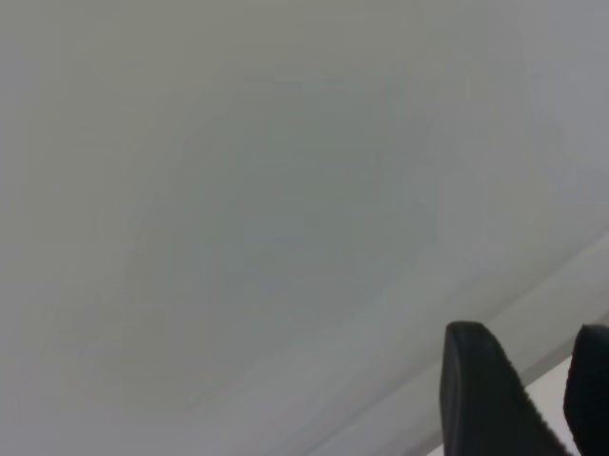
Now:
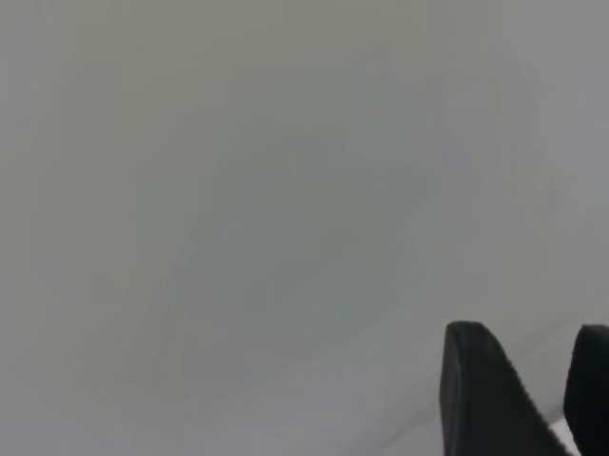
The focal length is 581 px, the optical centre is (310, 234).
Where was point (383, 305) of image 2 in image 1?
[360, 260]
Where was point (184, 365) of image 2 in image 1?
[147, 336]
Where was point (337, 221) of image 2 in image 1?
[302, 172]
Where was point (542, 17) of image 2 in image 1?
out of view
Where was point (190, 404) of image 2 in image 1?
[160, 376]
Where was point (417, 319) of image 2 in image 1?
[398, 273]
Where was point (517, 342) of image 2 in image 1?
[505, 290]
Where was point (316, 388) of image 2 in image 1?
[295, 350]
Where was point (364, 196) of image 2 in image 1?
[331, 141]
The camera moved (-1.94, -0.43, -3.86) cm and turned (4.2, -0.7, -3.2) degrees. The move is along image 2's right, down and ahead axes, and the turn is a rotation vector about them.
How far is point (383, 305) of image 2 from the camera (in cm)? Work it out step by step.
Same point in image 1: (360, 260)
Lens distortion: small
With the camera's turn undone = (360, 260) rotated by (-4.2, 0.7, 3.2) degrees = (365, 306)
Disparity in x = 365 - 383 = -18 px
Pixels from centre = 365 - 310 = 55 px
Depth = (focal length * move right - pixels from centre * move ahead) / disparity = (581 * (-1.94) - 55 * (-3.86)) / (-18) = (-1127.14 - (-212.3)) / (-18) = -914.84 / (-18) = 50.8 cm
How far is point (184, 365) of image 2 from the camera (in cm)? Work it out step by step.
Same point in image 1: (147, 336)
Lens distortion: small
With the camera's turn undone = (147, 336) rotated by (-4.2, 0.7, 3.2) degrees = (146, 371)
Disparity in x = 146 - 184 = -38 px
Pixels from centre = 146 - 310 = -164 px
Depth = (focal length * move right - pixels from centre * move ahead) / disparity = (581 * (-1.94) - (-164) * (-3.86)) / (-38) = (-1127.14 - 633.04) / (-38) = -1760.18 / (-38) = 46.3 cm
